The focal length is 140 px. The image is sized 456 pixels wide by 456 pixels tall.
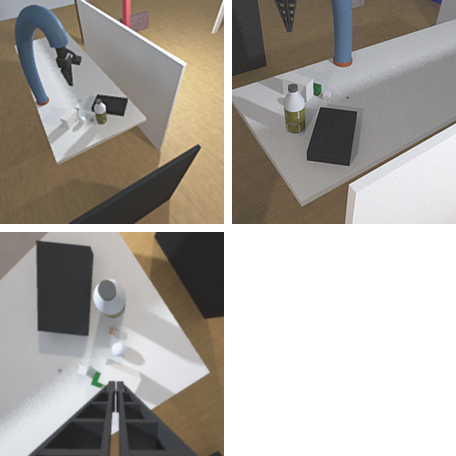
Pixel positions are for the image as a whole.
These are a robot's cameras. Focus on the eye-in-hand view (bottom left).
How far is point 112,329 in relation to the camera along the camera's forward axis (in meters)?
0.420

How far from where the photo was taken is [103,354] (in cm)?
44.8

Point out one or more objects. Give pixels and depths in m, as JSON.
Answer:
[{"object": "block", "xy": [119, 375], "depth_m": 0.369}, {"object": "ball", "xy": [119, 350], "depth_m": 0.400}, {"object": "bottle", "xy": [108, 294], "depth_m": 0.252}, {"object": "box", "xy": [64, 287], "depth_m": 0.400}, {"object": "cube", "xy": [112, 330], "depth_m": 0.420}]

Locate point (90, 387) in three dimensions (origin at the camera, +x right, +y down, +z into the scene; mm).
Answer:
(-71, 150, 461)

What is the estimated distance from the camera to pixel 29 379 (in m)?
0.475

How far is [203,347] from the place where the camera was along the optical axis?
0.998m

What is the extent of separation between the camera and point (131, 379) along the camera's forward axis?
367 mm

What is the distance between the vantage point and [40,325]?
0.413m

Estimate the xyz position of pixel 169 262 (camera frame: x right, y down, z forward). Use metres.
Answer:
(0.373, -0.496, 0.974)

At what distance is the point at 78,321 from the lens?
40.4 cm

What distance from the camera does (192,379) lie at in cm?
43.2
